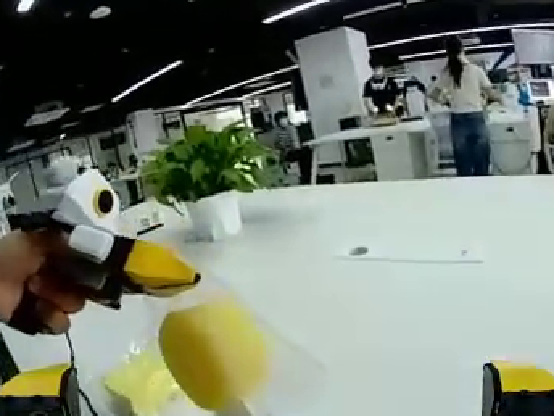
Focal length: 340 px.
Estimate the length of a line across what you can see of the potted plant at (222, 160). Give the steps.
Physical size ≈ 27.6 cm
Edges: (185, 205), (250, 129)
Size in the image = sqrt((250 - 185)^2 + (205 - 129)^2) = 100 px
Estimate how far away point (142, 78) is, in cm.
504.2
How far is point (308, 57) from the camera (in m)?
5.524
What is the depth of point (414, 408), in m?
0.280
